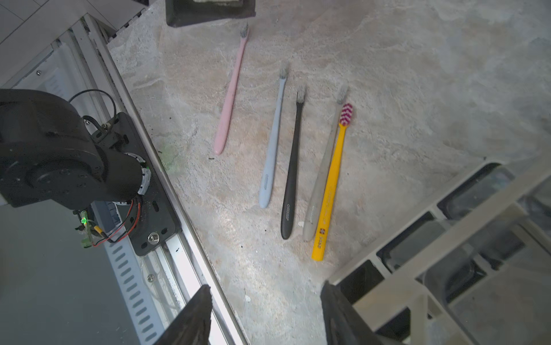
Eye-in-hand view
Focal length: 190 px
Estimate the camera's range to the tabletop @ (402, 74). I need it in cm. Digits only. 24.5
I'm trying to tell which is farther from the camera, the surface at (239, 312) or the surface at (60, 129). surface at (239, 312)
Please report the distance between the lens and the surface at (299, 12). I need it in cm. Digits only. 28.5
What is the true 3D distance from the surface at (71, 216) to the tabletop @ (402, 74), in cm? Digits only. 51.8
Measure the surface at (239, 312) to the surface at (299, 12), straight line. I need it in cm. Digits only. 39.6
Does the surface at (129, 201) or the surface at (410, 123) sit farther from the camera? surface at (129, 201)
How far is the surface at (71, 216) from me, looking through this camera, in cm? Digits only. 30.6
